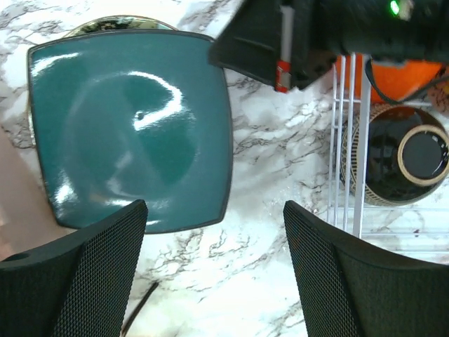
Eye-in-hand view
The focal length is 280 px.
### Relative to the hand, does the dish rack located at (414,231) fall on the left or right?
I'm going with right.

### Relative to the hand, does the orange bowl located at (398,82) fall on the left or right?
I'm going with right.

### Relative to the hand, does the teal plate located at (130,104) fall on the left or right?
I'm going with left.

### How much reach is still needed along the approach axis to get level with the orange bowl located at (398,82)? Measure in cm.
15.6 centimeters ahead.

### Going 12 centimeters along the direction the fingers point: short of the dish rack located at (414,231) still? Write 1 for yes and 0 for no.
0

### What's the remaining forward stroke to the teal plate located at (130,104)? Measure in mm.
Close to 110 millimeters.

